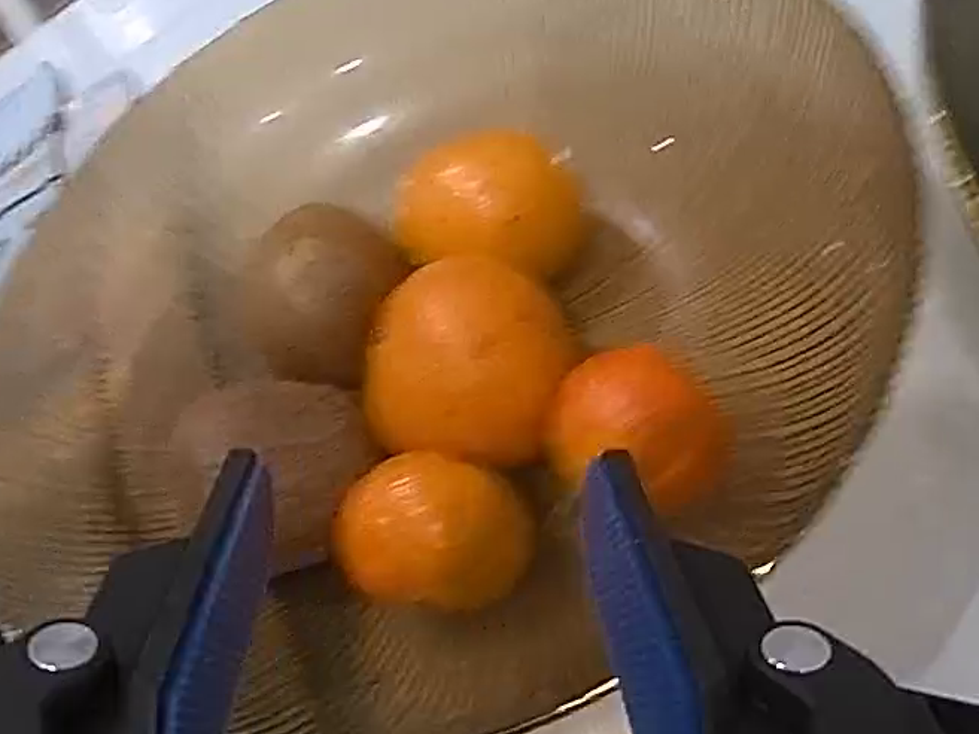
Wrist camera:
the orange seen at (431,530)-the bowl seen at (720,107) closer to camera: the orange
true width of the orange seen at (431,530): 47 millimeters
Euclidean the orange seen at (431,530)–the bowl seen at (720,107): 148 millimeters
